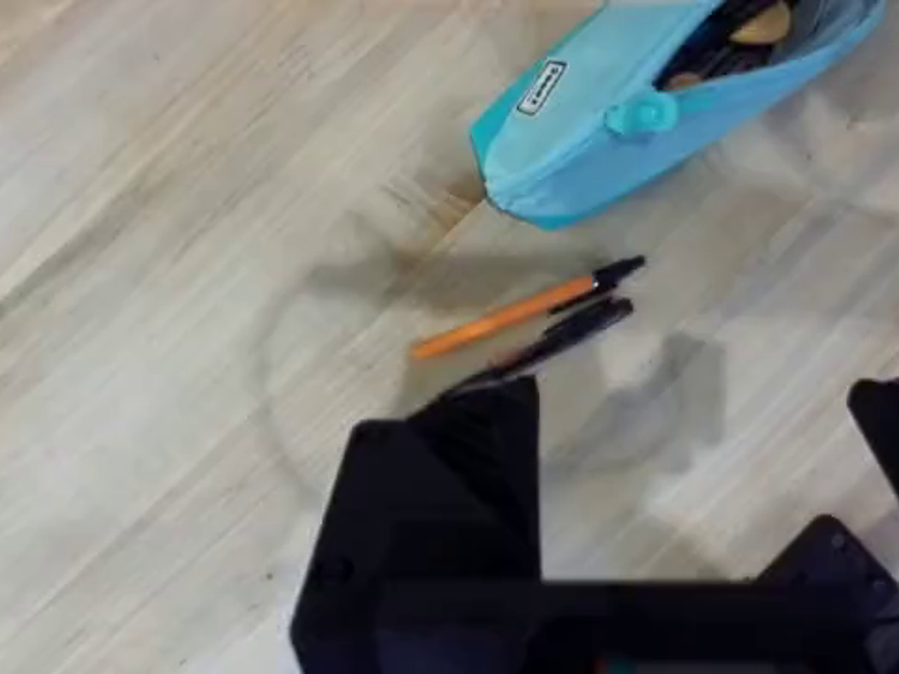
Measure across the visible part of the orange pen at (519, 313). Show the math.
True size ≈ 14.5 cm
Opposite edges: (415, 355), (643, 264)
Size in the image = sqrt((643 - 415)^2 + (355 - 264)^2) = 245 px
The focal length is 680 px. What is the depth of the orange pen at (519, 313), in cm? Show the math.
Distance from the camera = focal length * true size / size in the image = 680 * 14.5 / 245 = 40.2 cm
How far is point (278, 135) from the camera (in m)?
0.388
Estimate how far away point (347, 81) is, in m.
0.391
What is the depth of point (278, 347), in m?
0.391
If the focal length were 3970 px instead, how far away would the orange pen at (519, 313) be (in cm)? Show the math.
Distance from the camera = focal length * true size / size in the image = 3970 * 14.5 / 245 = 235.0 cm
